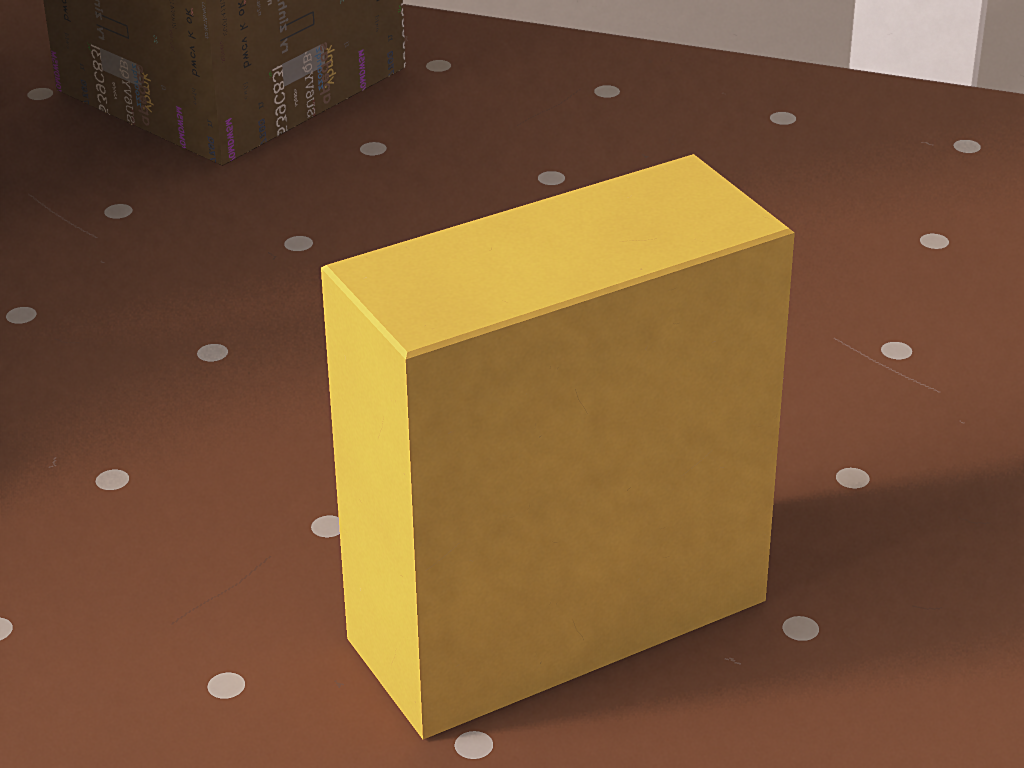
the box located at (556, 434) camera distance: 40.2 cm
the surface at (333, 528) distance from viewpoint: 48.1 cm
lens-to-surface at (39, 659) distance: 44.8 cm
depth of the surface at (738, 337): 41.3 cm
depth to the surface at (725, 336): 41.1 cm
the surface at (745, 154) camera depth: 61.4 cm
